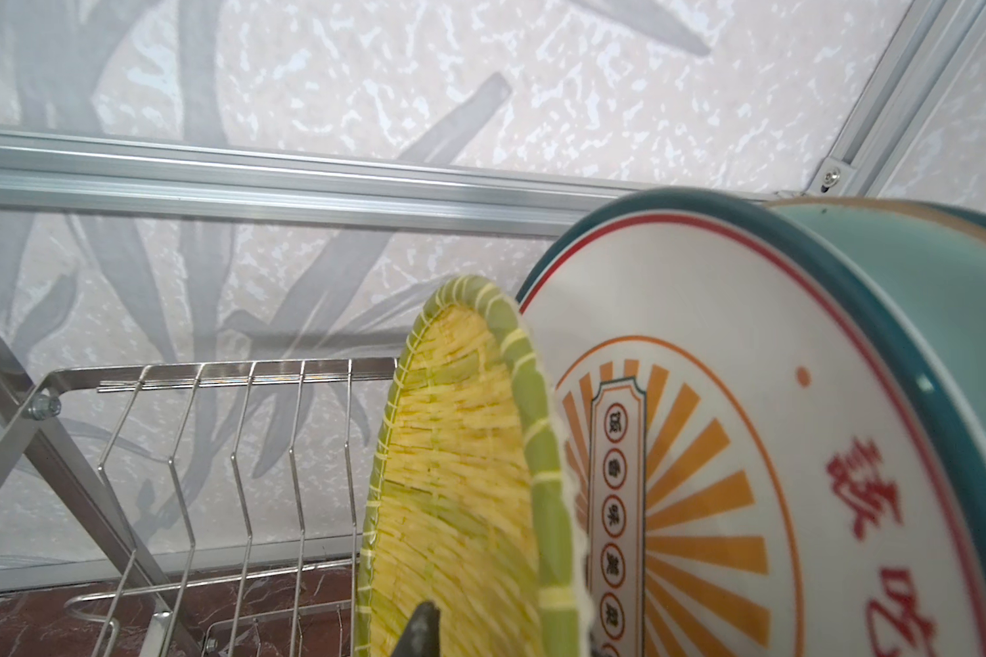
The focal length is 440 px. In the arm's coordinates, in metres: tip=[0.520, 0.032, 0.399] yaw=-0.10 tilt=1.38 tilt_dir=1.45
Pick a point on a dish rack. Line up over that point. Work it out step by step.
Dish rack: at (35, 445)
Where the gripper would land: (484, 622)
Error right in the picture ≈ -0.191 m
Error up in the picture ≈ 0.091 m
Picture right, in the arm's axes = (cos(yaw), sin(yaw)) = (cos(-0.10), sin(-0.10)) = (0.995, -0.100)
Picture up, in the arm's axes = (-sin(yaw), cos(yaw)) = (0.100, 0.995)
Move = error right × picture right + error up × picture up = -0.191 × (0.995, -0.100) + 0.091 × (0.100, 0.995) = (-0.181, 0.110) m
Goal = tip + move = (0.520, 0.032) + (-0.181, 0.110) = (0.339, 0.142) m
Length of the move = √((-0.181)² + 0.110²) = 0.212 m
Already lined up (within 0.02 m)? 0.212 ≥ 0.02, so no
